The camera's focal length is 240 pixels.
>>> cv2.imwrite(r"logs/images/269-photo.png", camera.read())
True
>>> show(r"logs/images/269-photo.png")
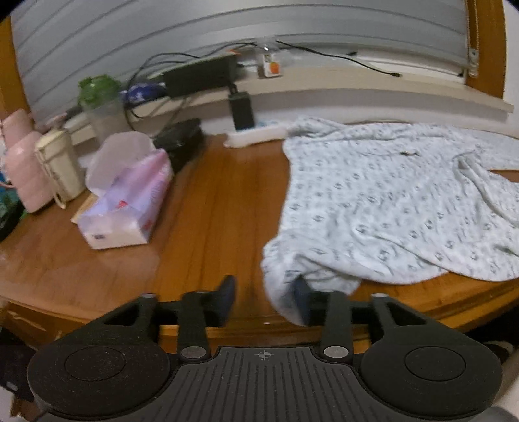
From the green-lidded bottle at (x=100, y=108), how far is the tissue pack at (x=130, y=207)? 27.1 centimetres
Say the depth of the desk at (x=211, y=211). 30.6 centimetres
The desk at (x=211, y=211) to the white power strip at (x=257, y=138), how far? 19.7 centimetres
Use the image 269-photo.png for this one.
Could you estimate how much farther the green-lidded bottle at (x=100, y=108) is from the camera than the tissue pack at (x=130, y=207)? 9.2 centimetres
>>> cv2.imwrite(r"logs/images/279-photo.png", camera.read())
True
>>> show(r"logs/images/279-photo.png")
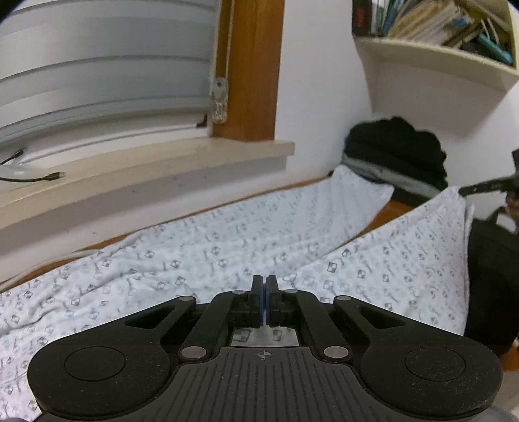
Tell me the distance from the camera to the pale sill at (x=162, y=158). 30.9 centimetres
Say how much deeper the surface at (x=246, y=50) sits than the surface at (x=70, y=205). 10.9 centimetres
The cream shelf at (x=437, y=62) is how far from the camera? 50.5 centimetres
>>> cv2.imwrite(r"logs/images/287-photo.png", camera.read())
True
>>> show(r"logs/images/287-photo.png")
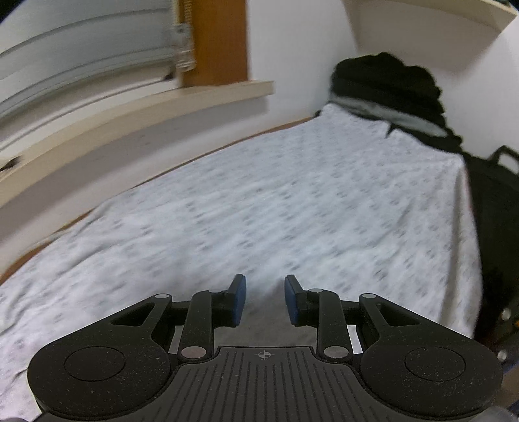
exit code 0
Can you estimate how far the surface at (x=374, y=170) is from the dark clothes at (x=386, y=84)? 35.9 centimetres
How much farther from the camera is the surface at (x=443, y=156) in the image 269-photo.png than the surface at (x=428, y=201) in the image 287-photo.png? 5.0 centimetres
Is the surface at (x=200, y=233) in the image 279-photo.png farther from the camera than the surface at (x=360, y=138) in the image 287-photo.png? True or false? False
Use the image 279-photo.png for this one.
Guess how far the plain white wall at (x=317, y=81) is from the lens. 52.5 centimetres
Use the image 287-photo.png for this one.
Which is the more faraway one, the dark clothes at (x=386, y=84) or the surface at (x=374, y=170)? The dark clothes at (x=386, y=84)
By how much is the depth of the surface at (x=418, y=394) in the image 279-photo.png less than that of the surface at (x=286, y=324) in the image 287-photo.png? 11.8 centimetres
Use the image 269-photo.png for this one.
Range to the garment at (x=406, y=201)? 26.4 centimetres
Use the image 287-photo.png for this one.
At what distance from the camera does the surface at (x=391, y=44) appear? 60.3 centimetres
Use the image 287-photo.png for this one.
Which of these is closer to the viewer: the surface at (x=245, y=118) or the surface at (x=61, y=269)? The surface at (x=61, y=269)
